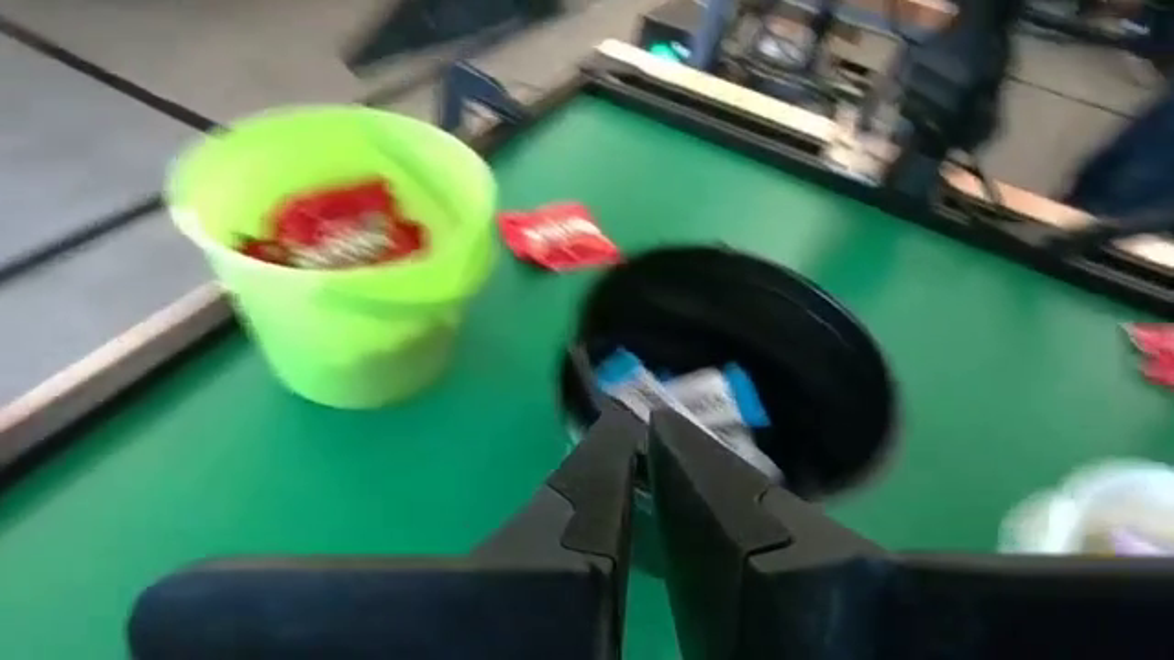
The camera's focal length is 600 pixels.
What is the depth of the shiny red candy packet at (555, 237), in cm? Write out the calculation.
True size ~ 7.8 cm
Edges: (507, 243), (600, 232)
Size in the image = sqrt((600 - 507)**2 + (243 - 232)**2) = 94 px
Depth = focal length * true size / size in the image = 600 * 7.8 / 94 = 49.8 cm
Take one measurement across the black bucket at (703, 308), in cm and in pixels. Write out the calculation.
True size ~ 14.3 cm
Edges: (616, 268), (890, 444)
Size in the image = sqrt((890 - 616)**2 + (444 - 268)**2) = 326 px
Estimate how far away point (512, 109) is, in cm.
56.3
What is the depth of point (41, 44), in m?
2.196
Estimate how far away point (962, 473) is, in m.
0.381
